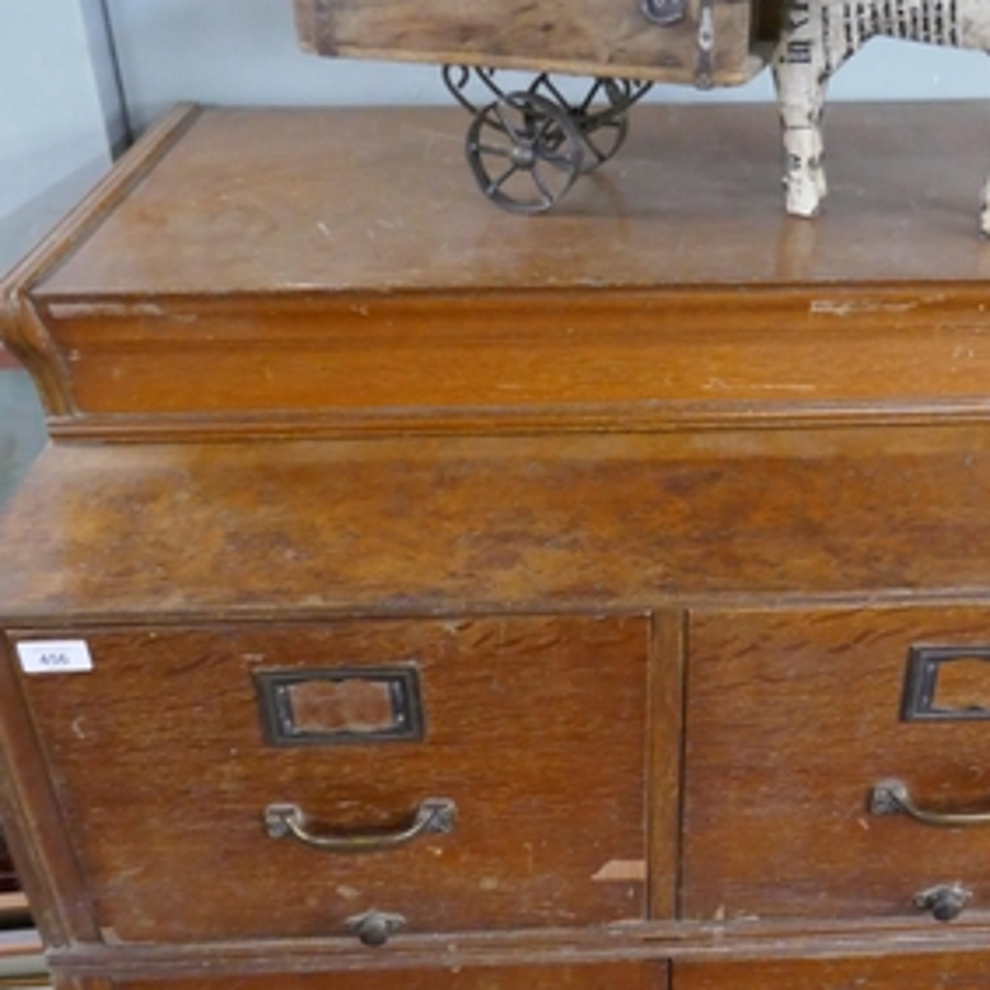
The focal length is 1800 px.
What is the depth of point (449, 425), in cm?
111.3
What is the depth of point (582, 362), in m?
1.104
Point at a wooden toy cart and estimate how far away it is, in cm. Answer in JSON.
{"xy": [536, 19], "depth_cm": 104.4}
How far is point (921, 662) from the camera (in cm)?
101.8
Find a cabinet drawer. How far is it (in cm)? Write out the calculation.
Pixel: (351, 767)
Opposite edges: (50, 774), (638, 774)
Apparent span = 638 − 50 = 588 px
Actual span ≈ 33.8 cm
Distance = focal length × actual span ÷ apparent span = 1800 × 33.8 ÷ 588 = 103.5 cm
